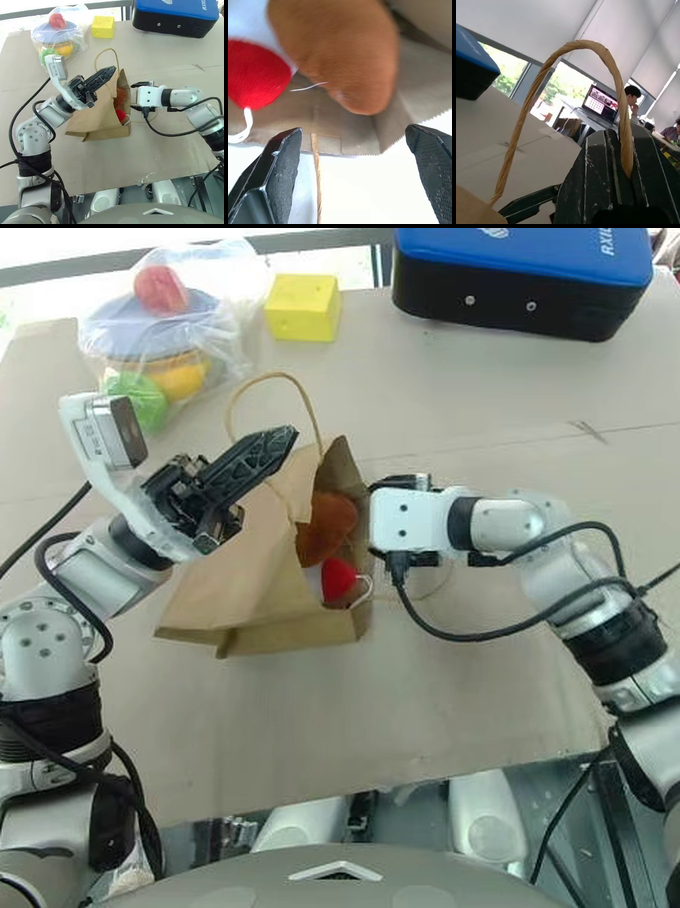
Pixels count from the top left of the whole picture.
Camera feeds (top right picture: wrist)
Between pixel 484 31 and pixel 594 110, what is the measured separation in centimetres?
82.0

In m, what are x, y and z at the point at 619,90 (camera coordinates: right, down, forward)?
(0.016, -0.007, 0.073)

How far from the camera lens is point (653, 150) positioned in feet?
0.220

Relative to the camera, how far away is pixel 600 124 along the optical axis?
56.18 inches

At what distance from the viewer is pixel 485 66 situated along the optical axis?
0.572m

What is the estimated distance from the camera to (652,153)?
0.065 m

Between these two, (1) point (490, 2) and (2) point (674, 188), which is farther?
(1) point (490, 2)

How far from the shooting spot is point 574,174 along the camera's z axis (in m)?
0.065

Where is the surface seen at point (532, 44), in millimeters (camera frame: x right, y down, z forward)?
(-189, -361, 1312)

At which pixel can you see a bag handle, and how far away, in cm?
[615, 72], 8.1 cm

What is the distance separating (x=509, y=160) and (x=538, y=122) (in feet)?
2.299

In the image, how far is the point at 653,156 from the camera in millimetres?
65

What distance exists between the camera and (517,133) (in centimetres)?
11.4

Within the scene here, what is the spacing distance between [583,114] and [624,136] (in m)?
1.418

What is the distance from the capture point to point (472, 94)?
62.1 centimetres

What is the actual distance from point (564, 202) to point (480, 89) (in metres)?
0.610
